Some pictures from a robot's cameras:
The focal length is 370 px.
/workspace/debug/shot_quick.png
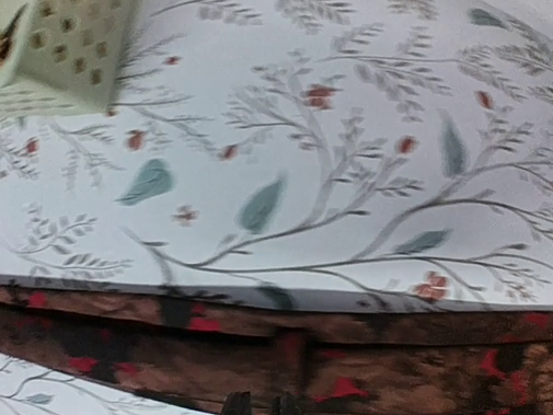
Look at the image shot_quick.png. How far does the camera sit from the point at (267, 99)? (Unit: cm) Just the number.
17.7
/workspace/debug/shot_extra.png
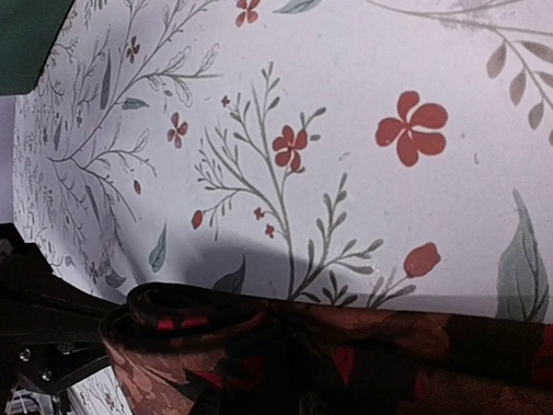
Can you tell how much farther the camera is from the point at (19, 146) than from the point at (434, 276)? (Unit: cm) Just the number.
33.4
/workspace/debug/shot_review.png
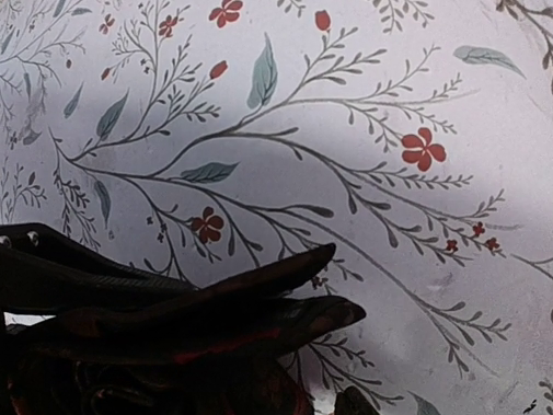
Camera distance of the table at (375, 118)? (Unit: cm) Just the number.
12.1
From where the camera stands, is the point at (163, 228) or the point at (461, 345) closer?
point at (461, 345)
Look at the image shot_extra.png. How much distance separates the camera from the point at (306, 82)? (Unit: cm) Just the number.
9.7
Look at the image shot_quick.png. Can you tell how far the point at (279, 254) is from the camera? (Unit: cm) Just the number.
17.4
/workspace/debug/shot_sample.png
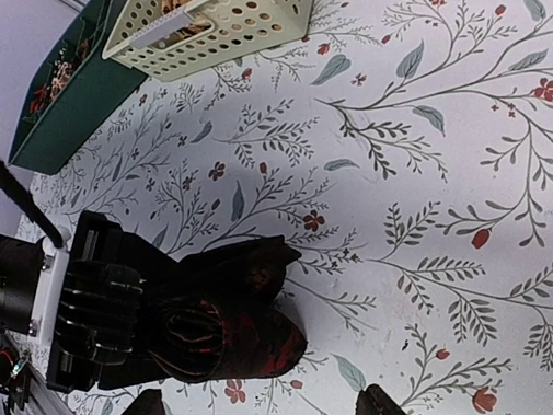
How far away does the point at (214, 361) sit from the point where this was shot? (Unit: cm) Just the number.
16.7
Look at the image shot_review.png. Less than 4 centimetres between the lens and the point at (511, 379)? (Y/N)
N
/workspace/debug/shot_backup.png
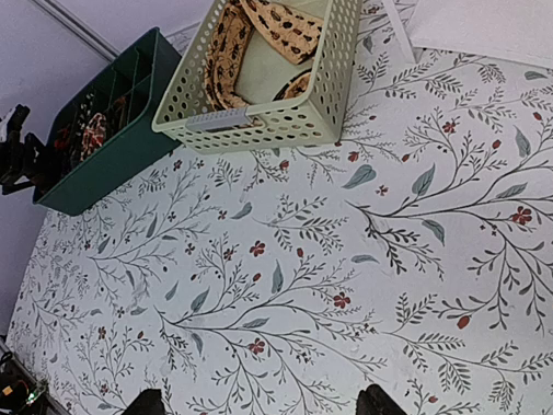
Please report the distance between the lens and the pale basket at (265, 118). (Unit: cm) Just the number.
34.6
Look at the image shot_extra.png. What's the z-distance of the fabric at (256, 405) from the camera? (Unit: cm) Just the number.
8.5
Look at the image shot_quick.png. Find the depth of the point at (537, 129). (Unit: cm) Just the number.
16.0
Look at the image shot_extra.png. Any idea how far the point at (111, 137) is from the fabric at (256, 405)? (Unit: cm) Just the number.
15.7
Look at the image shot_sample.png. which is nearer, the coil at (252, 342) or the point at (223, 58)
coil at (252, 342)
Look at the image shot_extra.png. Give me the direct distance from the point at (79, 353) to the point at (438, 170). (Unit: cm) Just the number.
17.5
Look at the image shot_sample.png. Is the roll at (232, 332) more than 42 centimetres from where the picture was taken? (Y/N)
N
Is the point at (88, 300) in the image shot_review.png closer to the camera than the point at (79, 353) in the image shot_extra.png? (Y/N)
Y
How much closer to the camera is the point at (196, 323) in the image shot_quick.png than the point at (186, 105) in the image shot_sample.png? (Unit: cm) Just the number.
18.8
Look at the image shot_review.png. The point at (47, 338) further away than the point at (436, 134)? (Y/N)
N
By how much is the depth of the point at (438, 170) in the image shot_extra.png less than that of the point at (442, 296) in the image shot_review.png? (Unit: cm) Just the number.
3.5
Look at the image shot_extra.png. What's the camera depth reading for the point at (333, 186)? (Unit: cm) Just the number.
9.4
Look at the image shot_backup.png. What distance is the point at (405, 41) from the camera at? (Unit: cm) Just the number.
33.2
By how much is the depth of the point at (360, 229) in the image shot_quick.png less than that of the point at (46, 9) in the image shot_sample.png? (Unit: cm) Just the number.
50.1
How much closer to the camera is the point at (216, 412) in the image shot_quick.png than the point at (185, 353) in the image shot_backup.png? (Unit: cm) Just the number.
18.6
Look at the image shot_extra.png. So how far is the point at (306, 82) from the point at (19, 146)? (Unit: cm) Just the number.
47.1
